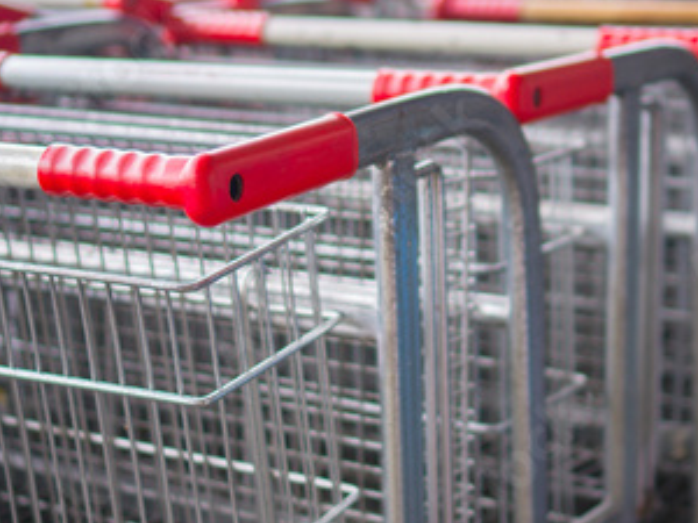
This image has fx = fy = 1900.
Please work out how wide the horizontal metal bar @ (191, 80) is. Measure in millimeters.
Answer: It's about 26 millimeters across.
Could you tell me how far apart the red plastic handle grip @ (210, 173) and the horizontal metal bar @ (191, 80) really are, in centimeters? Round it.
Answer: About 36 centimeters, straight-line.
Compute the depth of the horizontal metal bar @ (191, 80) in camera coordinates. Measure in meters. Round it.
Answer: 1.55 meters or so.
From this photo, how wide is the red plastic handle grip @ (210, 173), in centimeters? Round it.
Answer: Around 5 centimeters across.
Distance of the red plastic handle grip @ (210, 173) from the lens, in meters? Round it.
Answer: I'd say 1.20 meters.
